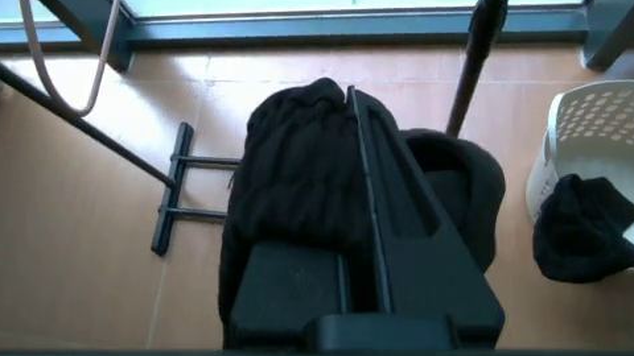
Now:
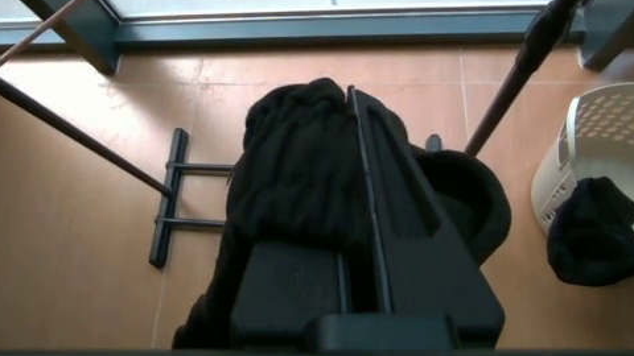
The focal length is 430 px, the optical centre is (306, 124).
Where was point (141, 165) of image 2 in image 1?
[148, 158]
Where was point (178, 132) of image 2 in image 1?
[184, 126]
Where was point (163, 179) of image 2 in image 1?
[167, 171]
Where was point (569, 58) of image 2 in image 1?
[571, 58]
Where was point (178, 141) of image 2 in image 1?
[183, 135]
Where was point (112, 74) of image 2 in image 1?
[125, 71]
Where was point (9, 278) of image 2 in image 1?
[23, 262]
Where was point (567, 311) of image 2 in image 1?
[558, 311]
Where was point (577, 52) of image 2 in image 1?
[580, 51]
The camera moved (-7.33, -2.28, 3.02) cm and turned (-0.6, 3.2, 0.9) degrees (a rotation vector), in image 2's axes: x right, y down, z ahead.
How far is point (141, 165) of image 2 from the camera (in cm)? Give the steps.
Match in image 1: (148, 158)
Lens distortion: small
Corrected for the turn = (148, 158) rotated by (0.6, -3.2, -0.9) degrees = (121, 157)
Shift in x = 121 − 141 = -20 px
Pixels from centre = 121 − 306 = -185 px
Depth = (focal length × move right − pixels from centre × move ahead) ÷ shift = (430 × (-7.33) − (-185) × 3.02) ÷ (-20) = (-3151.9 − (-558.7)) ÷ (-20) = -2593.2 ÷ (-20) = 129.7 cm
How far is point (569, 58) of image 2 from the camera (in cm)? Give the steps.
Match in image 1: (571, 58)
Lens distortion: small
Corrected for the turn = (571, 58) rotated by (0.6, -3.2, -0.9) degrees = (538, 52)
Shift in x = 538 − 569 = -31 px
Pixels from centre = 538 − 306 = 232 px
Depth = (focal length × move right − pixels from centre × move ahead) ÷ shift = (430 × (-7.33) − 232 × 3.02) ÷ (-31) = (-3151.9 − 700.64) ÷ (-31) = -3852.54 ÷ (-31) = 124.3 cm
